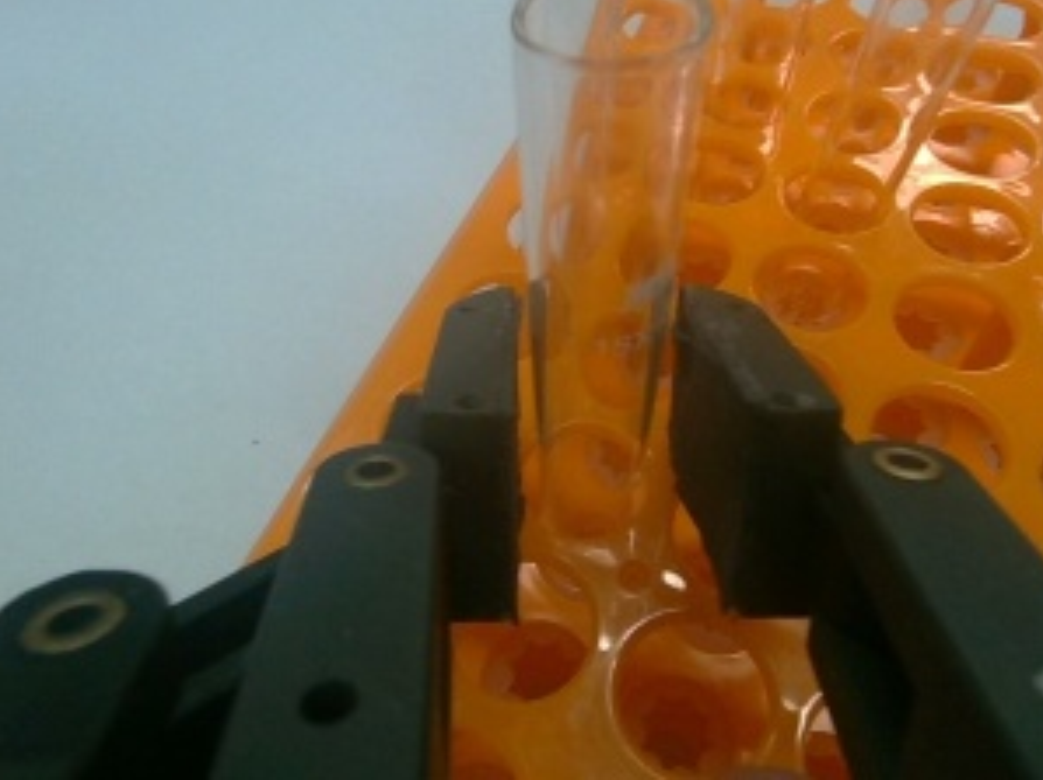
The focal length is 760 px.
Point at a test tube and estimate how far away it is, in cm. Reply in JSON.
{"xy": [904, 75], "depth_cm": 15.3}
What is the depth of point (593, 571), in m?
0.091
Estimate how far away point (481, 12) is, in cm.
27.0
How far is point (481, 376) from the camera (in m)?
0.080
